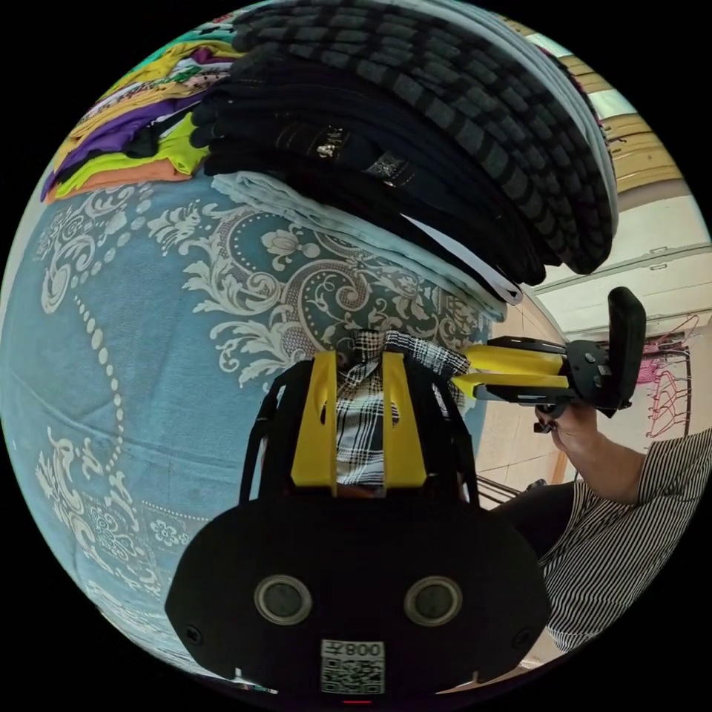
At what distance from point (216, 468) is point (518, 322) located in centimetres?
199.5

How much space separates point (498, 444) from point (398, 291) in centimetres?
146.7

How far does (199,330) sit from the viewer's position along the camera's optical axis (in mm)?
151

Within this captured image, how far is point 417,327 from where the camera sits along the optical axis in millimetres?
233

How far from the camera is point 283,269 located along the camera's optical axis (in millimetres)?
183

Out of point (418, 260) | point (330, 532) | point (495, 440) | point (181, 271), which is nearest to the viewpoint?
point (330, 532)

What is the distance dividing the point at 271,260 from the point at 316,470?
0.626 feet

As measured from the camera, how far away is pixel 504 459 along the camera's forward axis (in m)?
1.217

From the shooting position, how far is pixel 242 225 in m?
0.169

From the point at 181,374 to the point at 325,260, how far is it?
175 mm

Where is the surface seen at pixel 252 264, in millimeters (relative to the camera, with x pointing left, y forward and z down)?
(102, 172, -94)

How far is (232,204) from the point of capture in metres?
0.164

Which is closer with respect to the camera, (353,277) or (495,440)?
(353,277)

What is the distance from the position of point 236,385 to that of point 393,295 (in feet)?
0.601

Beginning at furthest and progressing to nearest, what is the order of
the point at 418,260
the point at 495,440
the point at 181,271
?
the point at 495,440
the point at 418,260
the point at 181,271

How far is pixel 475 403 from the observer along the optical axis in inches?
10.24

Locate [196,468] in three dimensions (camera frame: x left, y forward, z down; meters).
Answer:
(0.144, 0.137, 0.093)

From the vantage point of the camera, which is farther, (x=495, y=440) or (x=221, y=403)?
(x=495, y=440)

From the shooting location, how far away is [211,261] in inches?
6.17

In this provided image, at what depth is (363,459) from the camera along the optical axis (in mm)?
176

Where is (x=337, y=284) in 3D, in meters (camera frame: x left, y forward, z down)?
(0.022, 0.202, -0.079)

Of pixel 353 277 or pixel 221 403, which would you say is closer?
pixel 221 403

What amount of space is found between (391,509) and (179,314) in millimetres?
212
